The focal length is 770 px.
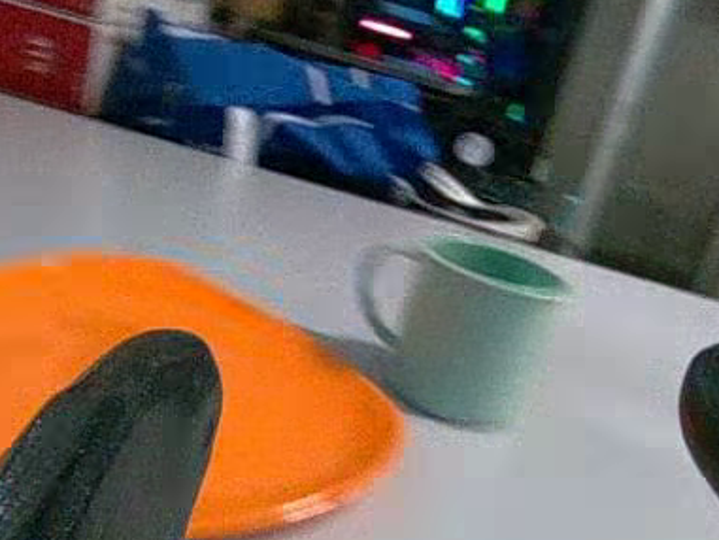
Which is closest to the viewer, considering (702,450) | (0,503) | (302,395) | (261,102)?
(0,503)

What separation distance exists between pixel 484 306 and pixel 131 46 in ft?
2.44

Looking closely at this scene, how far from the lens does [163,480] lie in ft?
0.27

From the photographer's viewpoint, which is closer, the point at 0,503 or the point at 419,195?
the point at 0,503

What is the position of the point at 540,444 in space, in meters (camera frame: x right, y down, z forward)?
(0.094, 0.090, 0.383)

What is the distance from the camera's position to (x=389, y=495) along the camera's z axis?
0.31m

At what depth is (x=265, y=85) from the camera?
0.89m

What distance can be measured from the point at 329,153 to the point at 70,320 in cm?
55.6

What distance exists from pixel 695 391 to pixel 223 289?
0.37m

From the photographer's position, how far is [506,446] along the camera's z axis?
374mm

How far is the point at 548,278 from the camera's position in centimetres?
41.1

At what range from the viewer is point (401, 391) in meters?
0.40

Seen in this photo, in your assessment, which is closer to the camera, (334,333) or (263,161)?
(334,333)

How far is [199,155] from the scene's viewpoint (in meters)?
0.86

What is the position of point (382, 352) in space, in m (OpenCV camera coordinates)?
(0.014, 0.049, 0.450)

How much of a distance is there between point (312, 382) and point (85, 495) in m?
0.31

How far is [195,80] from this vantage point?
34.45 inches

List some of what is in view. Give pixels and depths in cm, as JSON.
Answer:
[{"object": "plate", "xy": [29, 365], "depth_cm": 33.6}]
